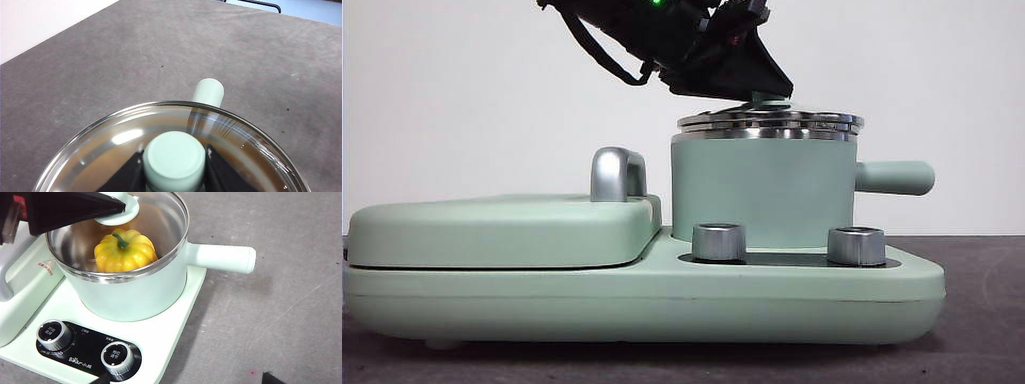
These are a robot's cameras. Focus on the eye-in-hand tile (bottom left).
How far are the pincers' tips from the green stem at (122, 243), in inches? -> 9.9 in
